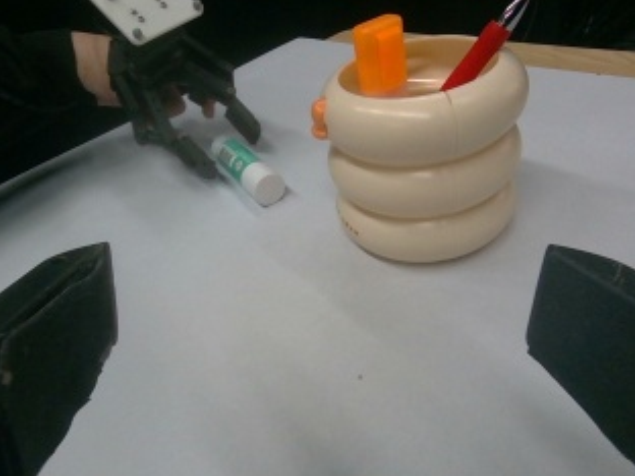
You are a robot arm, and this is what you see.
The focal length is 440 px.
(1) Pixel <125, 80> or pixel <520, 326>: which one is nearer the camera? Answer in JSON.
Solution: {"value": "pixel <520, 326>"}
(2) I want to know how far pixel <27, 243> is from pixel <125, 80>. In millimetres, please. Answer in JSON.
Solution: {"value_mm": 164}
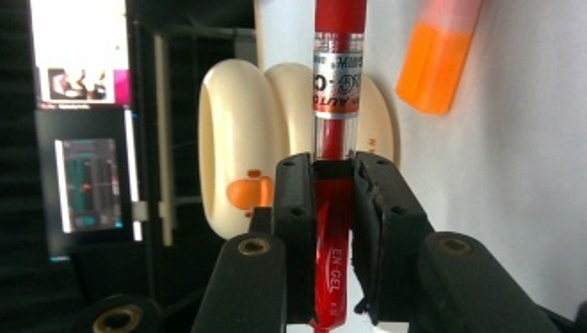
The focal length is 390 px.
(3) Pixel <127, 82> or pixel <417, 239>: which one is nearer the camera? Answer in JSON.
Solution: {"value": "pixel <417, 239>"}
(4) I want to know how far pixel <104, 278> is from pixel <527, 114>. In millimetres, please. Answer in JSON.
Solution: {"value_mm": 1533}
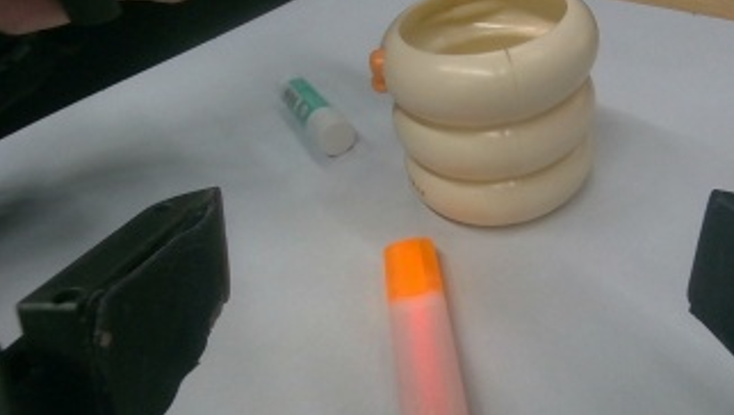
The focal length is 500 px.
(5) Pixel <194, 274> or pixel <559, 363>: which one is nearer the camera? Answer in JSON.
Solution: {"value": "pixel <194, 274>"}
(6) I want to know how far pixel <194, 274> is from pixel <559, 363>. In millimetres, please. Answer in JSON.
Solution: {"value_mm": 169}
